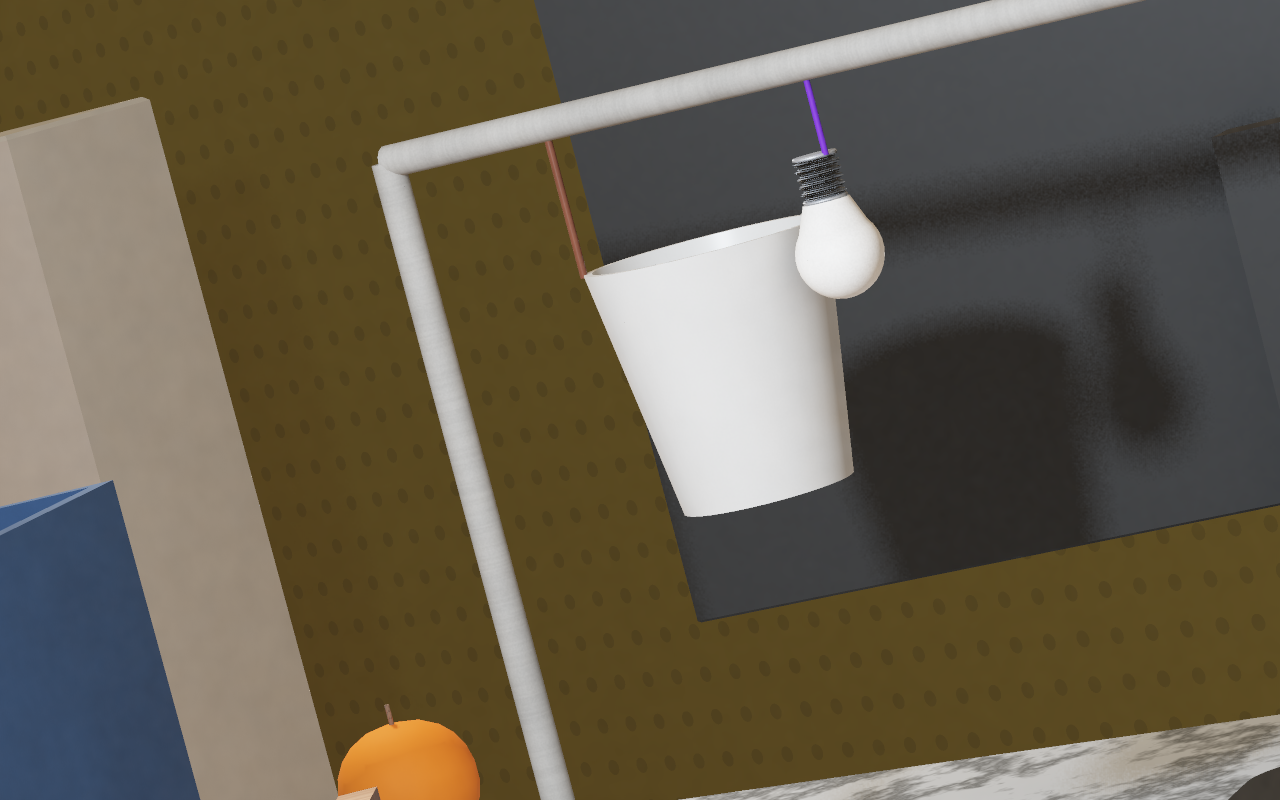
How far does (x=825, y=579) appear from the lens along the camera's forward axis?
2240mm

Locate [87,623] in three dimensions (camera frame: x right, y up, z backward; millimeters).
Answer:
(-258, -104, -2548)

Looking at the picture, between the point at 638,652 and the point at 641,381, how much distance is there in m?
3.852

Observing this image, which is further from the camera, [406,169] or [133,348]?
[133,348]

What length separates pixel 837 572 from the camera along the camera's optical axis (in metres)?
2.238

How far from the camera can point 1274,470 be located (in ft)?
7.090

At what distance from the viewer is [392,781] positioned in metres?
2.647

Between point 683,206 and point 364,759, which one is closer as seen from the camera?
point 683,206

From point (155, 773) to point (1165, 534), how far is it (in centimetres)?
270.6

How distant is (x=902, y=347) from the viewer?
86.97 inches

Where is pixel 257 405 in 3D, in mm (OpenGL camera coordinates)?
(-432, -6, -6169)

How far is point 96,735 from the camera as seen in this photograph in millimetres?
2530

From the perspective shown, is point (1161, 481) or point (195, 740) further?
point (195, 740)

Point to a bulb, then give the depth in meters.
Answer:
[834,233], 1.909 meters

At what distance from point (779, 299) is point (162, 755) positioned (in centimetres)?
74.7

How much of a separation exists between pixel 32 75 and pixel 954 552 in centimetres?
421.0

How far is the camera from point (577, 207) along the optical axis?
5685 millimetres

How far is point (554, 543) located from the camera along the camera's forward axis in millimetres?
5851
